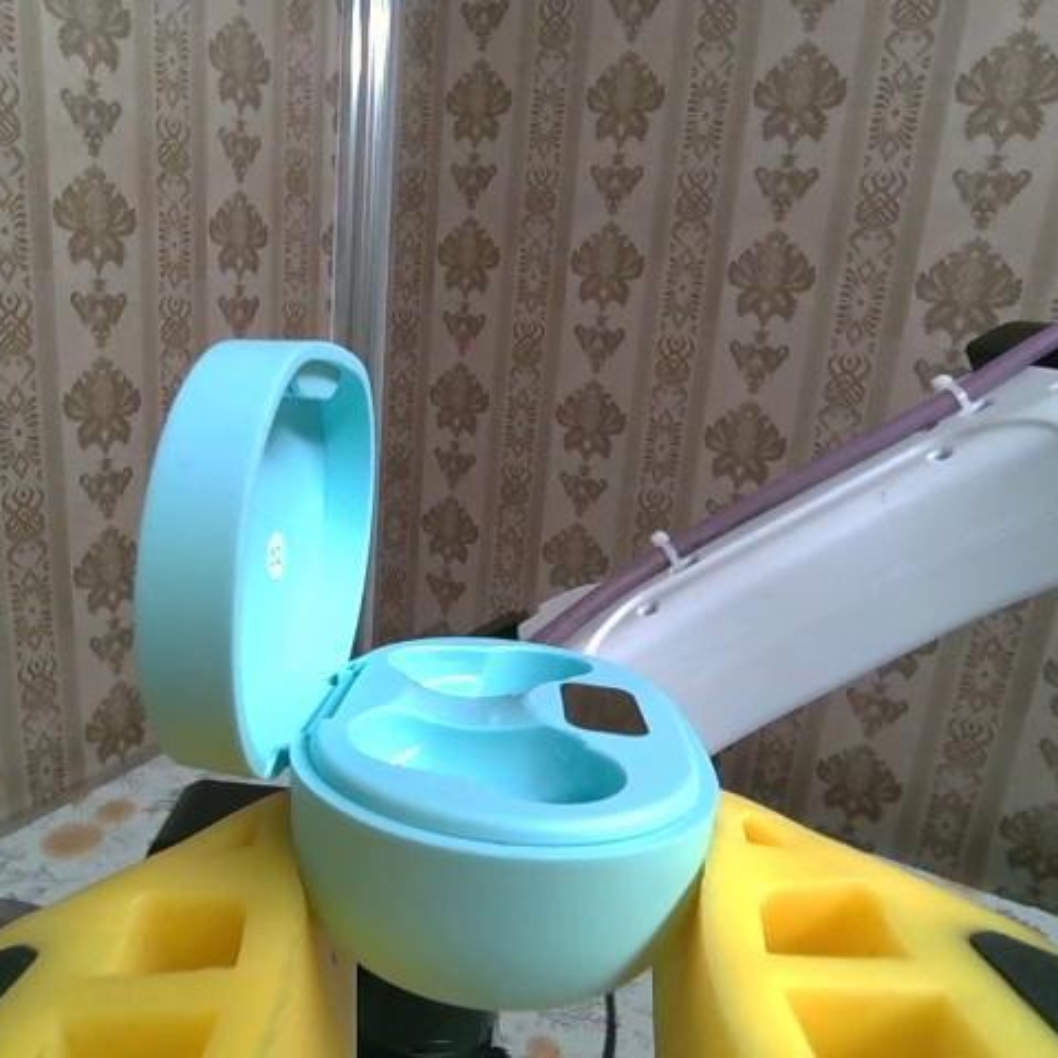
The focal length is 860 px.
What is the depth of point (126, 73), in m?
0.62
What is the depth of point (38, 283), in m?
0.60
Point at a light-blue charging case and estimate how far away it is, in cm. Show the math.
Position in the image: (503, 803)
Edge pixels: (159, 447), (640, 971)
Span in the image = √((640 − 159)² + (971 − 447)²) = 711 px
True span ≈ 5.6 cm
Depth = focal length × true span ÷ span in the image = 860 × 5.6 ÷ 711 = 6.8 cm
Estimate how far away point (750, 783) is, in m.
0.78
